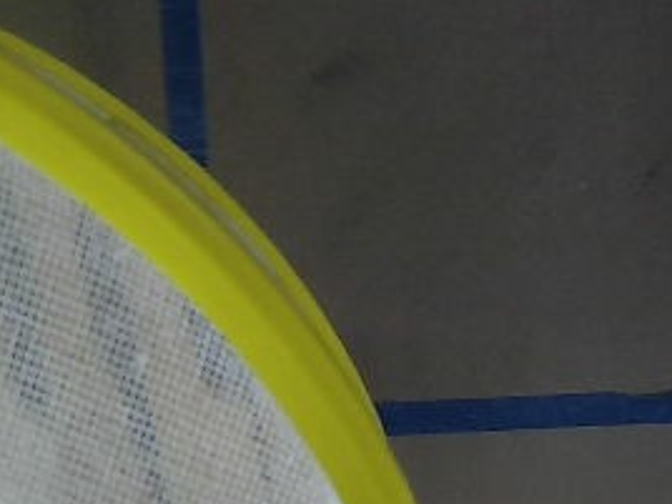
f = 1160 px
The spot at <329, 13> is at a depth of 305 mm.
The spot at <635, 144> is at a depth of 311 mm.
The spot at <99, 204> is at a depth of 128 mm.
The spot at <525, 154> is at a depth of 311 mm.
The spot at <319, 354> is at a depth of 131 mm.
